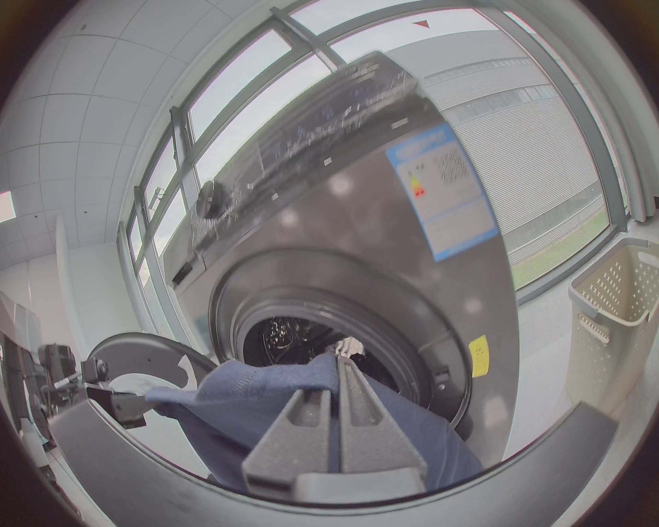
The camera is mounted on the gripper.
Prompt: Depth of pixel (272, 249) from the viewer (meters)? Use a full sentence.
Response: Along the camera's viewing axis, pixel (272, 249) is 0.21 meters out.

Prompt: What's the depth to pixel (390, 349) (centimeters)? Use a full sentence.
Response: Measured from the camera, pixel (390, 349) is 19 centimeters away.

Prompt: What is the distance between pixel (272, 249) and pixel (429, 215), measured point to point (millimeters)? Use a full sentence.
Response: The 3D distance between pixel (272, 249) and pixel (429, 215) comes to 176 millimeters.

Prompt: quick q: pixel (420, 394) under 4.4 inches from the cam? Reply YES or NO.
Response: NO

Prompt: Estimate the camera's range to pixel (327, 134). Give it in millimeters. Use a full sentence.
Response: The distance from the camera to pixel (327, 134) is 152 millimeters.

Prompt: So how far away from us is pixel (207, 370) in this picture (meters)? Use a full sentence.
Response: In this image, the depth of pixel (207, 370) is roughly 0.28 meters.

